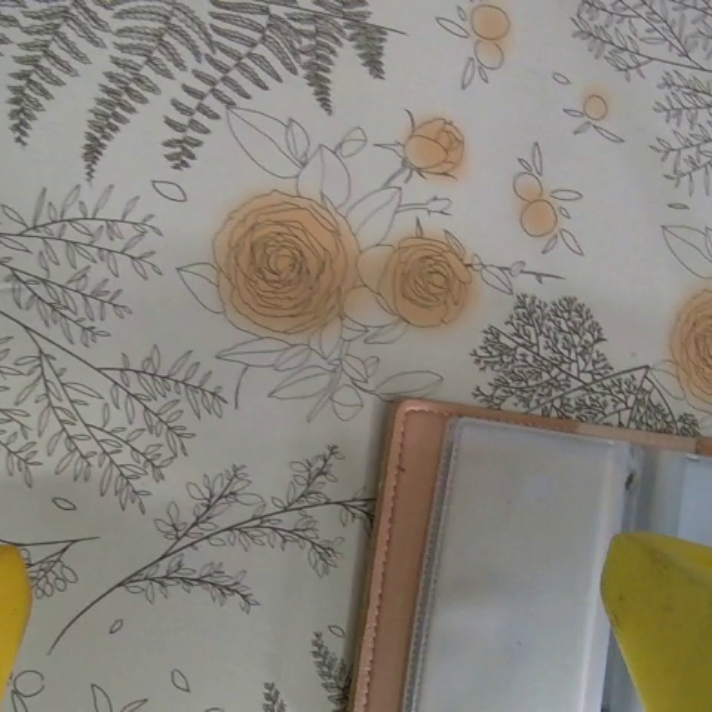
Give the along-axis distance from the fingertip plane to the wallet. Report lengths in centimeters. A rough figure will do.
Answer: ~6 cm
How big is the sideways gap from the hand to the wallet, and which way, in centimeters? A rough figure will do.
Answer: right by 6 cm
